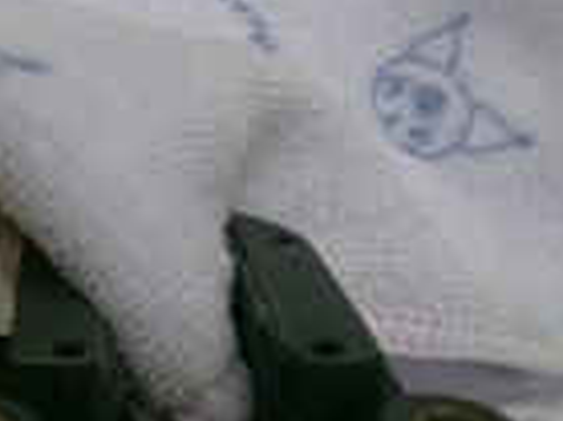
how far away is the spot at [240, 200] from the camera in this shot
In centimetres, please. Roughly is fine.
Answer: 11 centimetres
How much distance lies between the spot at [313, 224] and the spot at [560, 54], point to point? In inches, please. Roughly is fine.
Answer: 3 inches
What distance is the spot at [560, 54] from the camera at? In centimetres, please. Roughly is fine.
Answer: 18 centimetres
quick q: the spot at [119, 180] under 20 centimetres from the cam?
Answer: Yep
